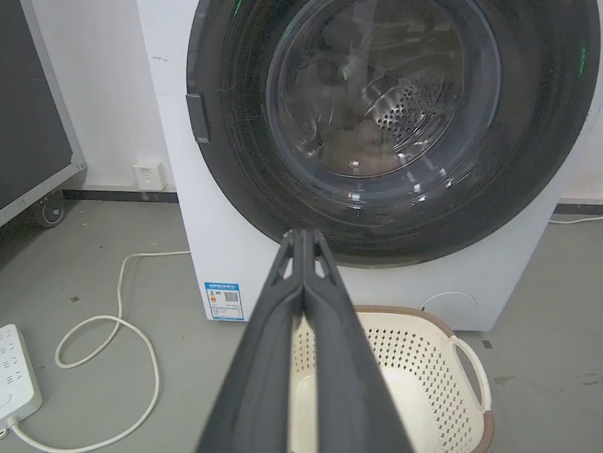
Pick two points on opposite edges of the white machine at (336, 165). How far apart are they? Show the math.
Physical span ~ 60.1 cm
Edge pixels: (172, 165), (574, 165)
Span in the image = 574 - 172 = 402 px
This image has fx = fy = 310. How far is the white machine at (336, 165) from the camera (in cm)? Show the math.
Distance from the camera = focal length * physical span / span in the image = 310 * 60.1 / 402 = 46.3 cm
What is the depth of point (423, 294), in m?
0.593
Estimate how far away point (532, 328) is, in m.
0.690
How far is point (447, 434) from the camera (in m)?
0.470
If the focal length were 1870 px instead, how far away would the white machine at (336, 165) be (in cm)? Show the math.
Distance from the camera = focal length * physical span / span in the image = 1870 * 60.1 / 402 = 279.6 cm
